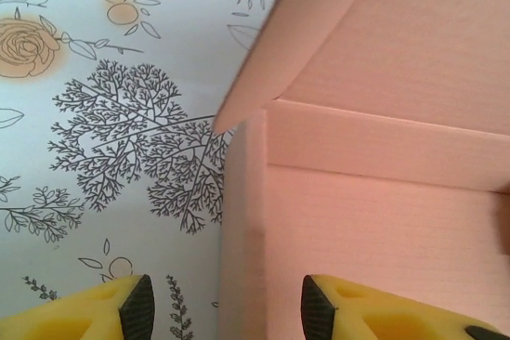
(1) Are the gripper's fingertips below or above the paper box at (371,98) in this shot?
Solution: below
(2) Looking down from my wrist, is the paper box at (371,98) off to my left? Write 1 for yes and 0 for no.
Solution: 0
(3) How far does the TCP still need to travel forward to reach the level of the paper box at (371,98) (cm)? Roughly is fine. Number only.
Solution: 3
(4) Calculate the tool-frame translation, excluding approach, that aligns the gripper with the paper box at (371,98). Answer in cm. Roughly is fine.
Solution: 4 to the right; 4 up
